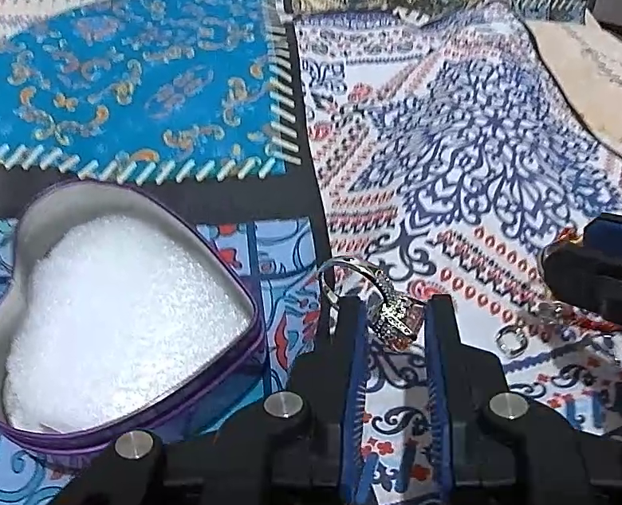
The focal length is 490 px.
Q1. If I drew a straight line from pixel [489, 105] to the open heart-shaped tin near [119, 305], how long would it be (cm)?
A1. 18.2 cm or so.

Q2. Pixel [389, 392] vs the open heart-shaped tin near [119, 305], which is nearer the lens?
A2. It looks like pixel [389, 392] is nearer.

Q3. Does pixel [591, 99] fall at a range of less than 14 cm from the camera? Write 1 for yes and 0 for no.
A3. 0

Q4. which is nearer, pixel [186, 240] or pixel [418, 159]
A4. Should be pixel [186, 240].

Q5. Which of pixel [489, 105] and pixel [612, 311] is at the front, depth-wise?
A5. Looks like pixel [612, 311].

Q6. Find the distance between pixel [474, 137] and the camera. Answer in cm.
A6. Looks like 19.9 cm.

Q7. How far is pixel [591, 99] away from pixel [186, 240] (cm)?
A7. About 26.6 cm apart.

